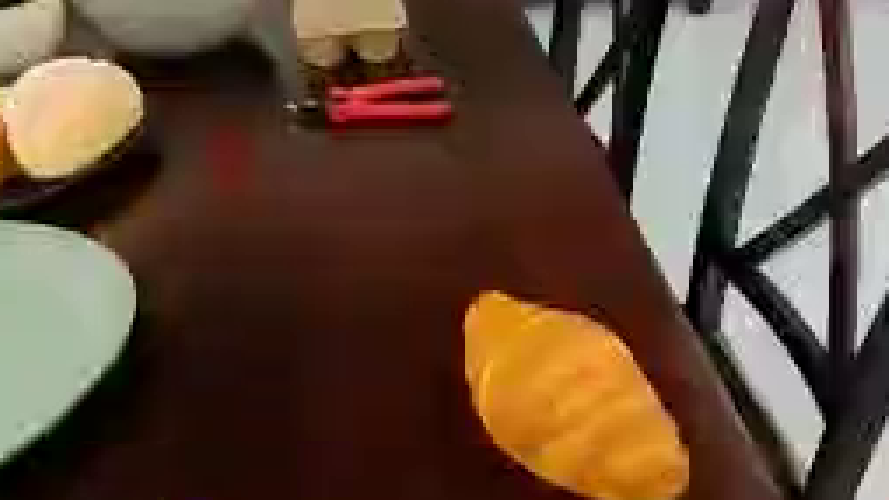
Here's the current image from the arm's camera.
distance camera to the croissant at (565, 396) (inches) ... 13.0
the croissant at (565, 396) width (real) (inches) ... 2.6
